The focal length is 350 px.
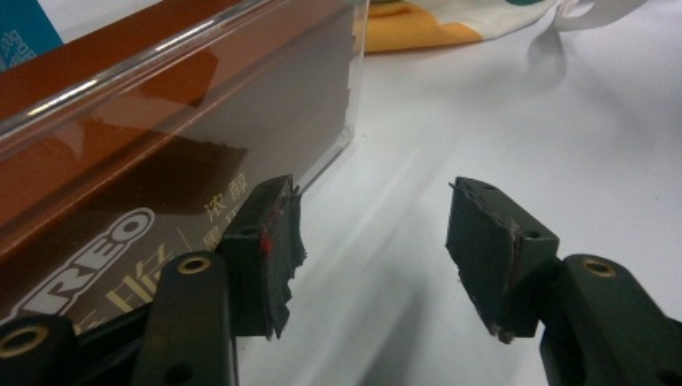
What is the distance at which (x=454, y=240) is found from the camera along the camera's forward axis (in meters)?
0.10

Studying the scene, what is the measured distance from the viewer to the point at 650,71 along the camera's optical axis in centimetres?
21.0

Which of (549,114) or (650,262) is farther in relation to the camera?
(549,114)

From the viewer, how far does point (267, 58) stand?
89 millimetres

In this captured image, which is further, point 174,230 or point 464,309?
point 464,309

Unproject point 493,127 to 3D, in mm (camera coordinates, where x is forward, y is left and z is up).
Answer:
(173, -75, 33)

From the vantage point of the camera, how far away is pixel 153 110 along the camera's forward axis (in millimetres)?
68

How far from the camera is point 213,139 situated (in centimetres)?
8.5

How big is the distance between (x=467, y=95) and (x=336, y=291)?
12.9 centimetres

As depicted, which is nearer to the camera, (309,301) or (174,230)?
(174,230)

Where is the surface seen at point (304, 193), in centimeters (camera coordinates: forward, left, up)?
(14.4, 1.5, 0.0)

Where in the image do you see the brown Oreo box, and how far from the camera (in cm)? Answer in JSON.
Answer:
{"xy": [121, 169], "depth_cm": 6.7}

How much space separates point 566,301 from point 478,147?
0.369 feet

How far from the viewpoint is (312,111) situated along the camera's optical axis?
0.395ft

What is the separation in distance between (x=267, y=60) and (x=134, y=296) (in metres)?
0.07

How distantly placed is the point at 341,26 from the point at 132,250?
89 mm

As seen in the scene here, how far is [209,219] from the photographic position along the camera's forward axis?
0.10m

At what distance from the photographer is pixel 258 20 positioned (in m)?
0.08
